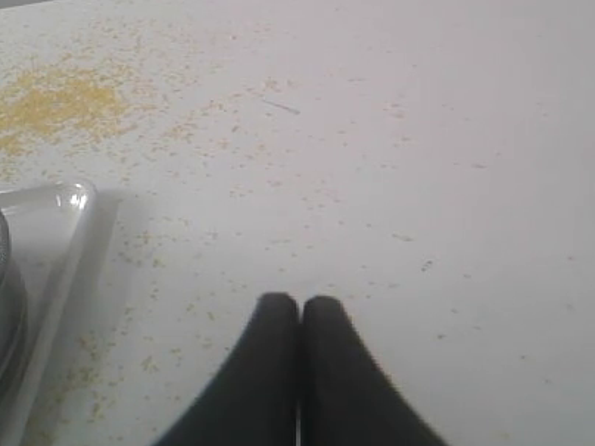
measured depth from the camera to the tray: 17.0 in.
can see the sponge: No.
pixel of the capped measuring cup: Not in view.
